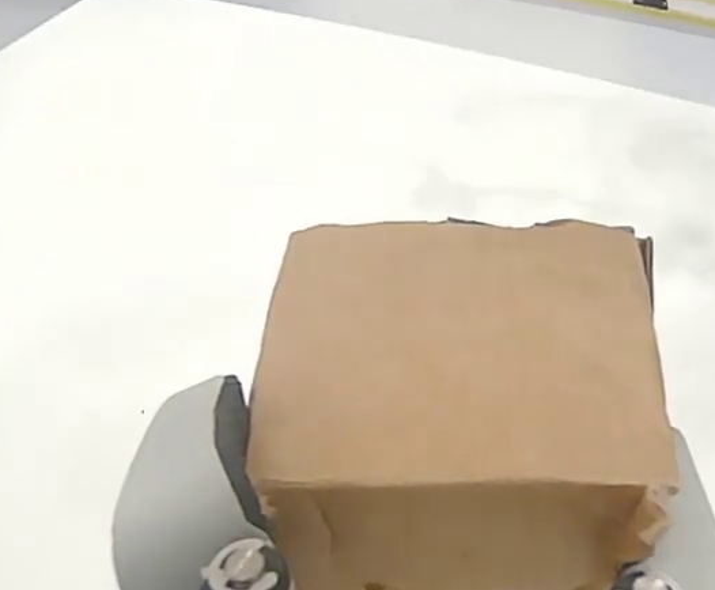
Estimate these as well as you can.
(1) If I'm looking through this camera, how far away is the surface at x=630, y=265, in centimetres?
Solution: around 13.1 cm
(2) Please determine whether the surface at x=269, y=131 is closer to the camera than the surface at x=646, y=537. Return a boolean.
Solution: false
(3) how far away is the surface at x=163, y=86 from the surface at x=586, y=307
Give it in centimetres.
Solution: around 40.1 cm
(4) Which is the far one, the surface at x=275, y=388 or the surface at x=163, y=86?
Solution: the surface at x=163, y=86
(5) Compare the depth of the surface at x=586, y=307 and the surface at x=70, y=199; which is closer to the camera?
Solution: the surface at x=586, y=307
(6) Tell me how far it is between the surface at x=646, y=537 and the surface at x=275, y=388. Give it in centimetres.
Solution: around 6.7 cm
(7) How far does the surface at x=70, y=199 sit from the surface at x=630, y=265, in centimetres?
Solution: around 30.5 cm
